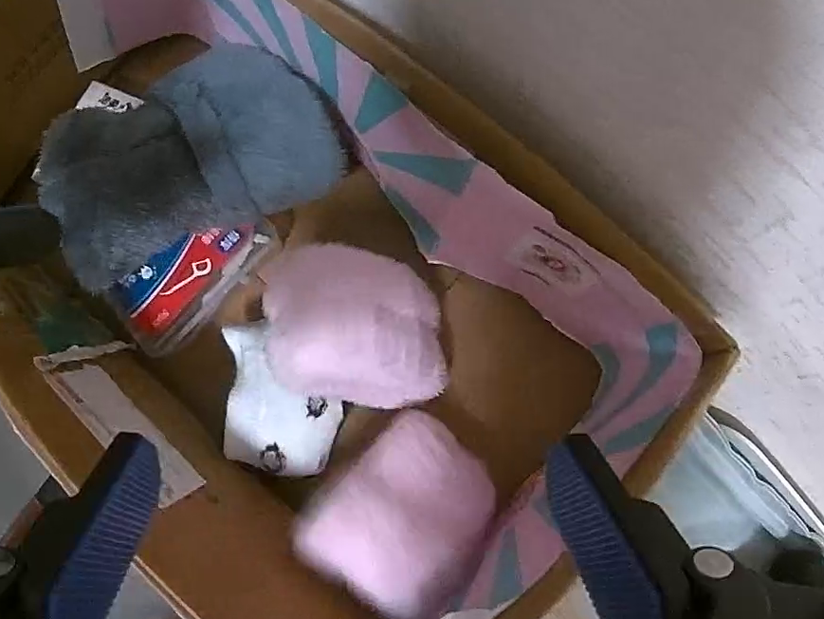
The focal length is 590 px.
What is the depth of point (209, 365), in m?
0.246
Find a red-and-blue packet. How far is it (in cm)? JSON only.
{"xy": [186, 287], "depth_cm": 24.8}
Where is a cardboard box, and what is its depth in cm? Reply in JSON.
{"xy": [197, 551], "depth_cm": 16.8}
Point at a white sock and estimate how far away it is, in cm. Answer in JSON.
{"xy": [279, 424], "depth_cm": 21.7}
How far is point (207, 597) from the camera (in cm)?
15.2
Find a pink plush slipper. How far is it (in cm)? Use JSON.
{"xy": [394, 535], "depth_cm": 19.1}
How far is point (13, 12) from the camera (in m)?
0.228
